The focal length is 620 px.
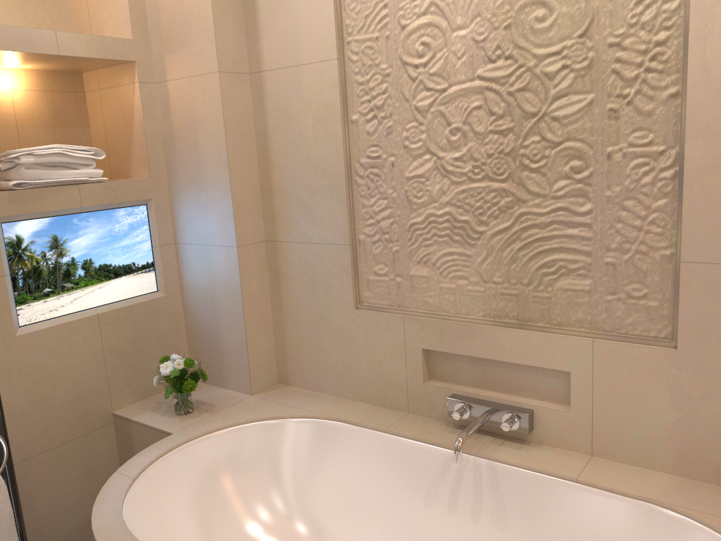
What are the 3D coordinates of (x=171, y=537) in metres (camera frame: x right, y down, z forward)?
(-0.60, 0.84, 1.97)

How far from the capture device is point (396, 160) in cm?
209

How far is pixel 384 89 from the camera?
6.76 ft

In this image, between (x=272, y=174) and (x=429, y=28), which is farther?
(x=272, y=174)

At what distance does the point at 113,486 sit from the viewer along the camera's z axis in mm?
1857

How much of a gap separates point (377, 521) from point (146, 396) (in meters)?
1.08

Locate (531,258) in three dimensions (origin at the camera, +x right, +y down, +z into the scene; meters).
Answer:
(0.51, -0.03, 1.88)

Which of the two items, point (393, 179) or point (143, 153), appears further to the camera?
point (143, 153)

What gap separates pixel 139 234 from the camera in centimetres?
248

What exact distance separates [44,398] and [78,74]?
1330 mm

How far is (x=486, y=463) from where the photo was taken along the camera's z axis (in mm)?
1893

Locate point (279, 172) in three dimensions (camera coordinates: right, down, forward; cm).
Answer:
(-31, -37, 237)

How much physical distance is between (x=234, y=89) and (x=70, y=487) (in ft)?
5.18

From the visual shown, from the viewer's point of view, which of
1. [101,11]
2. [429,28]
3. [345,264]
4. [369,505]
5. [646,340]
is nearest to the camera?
[646,340]

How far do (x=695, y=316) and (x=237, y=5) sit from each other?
1842 millimetres

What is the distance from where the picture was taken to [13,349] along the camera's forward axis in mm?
2092

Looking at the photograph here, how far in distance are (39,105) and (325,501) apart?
6.18 feet

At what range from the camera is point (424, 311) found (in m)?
2.13

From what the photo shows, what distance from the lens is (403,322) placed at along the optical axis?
2167 millimetres

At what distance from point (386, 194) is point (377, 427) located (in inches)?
31.3

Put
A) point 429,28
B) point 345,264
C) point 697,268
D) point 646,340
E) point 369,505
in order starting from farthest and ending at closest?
1. point 345,264
2. point 369,505
3. point 429,28
4. point 646,340
5. point 697,268

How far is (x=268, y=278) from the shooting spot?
2.52m

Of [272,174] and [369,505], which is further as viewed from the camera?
[272,174]
